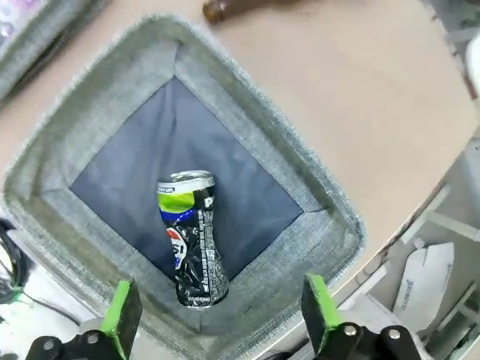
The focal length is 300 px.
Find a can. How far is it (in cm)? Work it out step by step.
Pixel: (191, 239)
Edges: (183, 171), (202, 309)
Size in pixels = sqrt((202 - 183)**2 + (309 - 171)**2) = 139 px
Real size ~ 13.4 cm
Depth = focal length * real size / size in pixels = 300 * 13.4 / 139 = 28.9 cm
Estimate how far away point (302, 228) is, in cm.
32.6
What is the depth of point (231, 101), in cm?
28.8
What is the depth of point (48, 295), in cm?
46.3
